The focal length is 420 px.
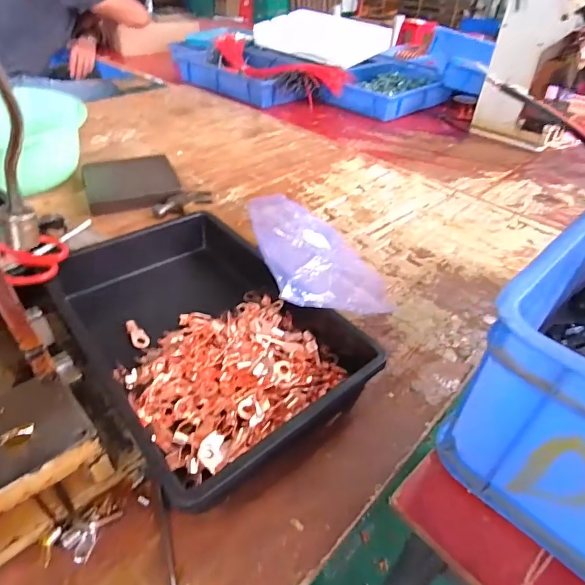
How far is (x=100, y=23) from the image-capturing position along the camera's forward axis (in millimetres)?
1798

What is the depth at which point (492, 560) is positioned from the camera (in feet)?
1.172

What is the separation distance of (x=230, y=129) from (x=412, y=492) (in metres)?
0.939

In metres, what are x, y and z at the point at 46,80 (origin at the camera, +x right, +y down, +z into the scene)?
(-0.941, -0.810, 1.590)

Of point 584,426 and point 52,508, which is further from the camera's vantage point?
point 52,508

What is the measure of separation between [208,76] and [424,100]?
69.7 cm

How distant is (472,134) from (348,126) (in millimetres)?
369

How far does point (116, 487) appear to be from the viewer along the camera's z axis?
1.197 feet

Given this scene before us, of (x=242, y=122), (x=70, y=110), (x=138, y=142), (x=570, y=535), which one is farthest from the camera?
(x=242, y=122)

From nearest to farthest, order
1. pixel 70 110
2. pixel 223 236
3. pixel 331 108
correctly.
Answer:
pixel 223 236 → pixel 70 110 → pixel 331 108

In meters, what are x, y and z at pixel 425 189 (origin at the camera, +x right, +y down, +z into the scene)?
(0.283, -0.219, 0.880)

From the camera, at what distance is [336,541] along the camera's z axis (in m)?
0.349

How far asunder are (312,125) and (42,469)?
3.628 feet

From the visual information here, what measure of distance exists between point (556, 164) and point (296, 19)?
1.136 metres

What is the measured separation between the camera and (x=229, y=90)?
126.5cm

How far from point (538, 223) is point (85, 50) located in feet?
5.681

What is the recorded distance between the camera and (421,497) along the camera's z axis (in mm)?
391

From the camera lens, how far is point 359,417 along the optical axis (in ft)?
1.455

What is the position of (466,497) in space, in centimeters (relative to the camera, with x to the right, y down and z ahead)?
(16.5, 19.4, 39.2)

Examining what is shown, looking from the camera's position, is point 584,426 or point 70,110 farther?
point 70,110

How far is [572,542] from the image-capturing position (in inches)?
13.43

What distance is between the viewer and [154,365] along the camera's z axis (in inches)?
17.49

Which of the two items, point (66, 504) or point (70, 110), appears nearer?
point (66, 504)
